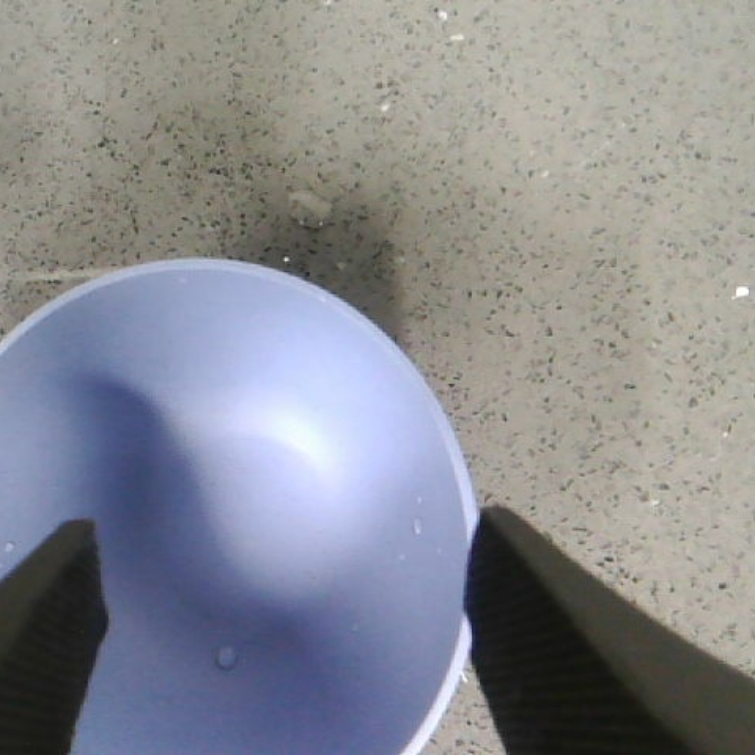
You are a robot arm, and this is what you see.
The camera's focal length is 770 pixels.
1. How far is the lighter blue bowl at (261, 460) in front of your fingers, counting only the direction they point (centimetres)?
13.4
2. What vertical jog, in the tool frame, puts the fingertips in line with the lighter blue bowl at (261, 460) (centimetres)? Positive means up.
-5.2
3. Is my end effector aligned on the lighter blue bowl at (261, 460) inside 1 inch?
No.
